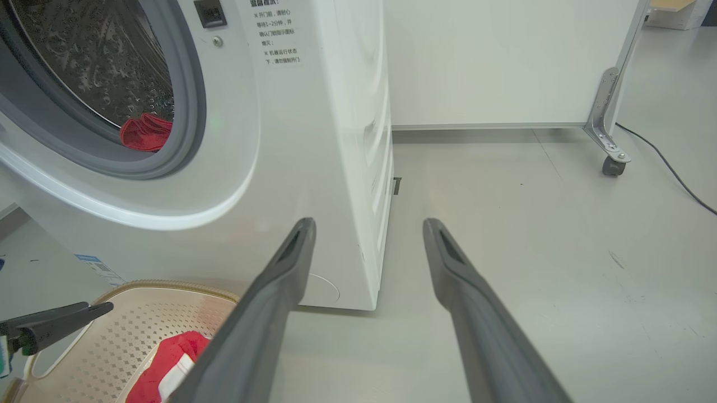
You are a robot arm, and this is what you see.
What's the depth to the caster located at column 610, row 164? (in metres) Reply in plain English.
The camera is separated from the caster located at column 610, row 164 by 0.619 m.
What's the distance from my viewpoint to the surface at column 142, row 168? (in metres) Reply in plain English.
The camera is separated from the surface at column 142, row 168 by 0.334 m.
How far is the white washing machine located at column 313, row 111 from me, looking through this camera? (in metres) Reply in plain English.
The z-distance from the camera to the white washing machine located at column 313, row 111 is 0.242 m.
